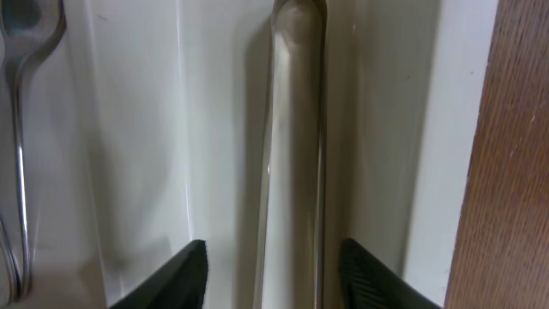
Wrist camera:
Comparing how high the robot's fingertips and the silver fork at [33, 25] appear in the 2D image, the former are lower.
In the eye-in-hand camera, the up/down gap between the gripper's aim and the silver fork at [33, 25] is 70 mm up.
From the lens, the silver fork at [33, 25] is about 113 mm away.
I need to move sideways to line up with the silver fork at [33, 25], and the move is 99 mm to the left.
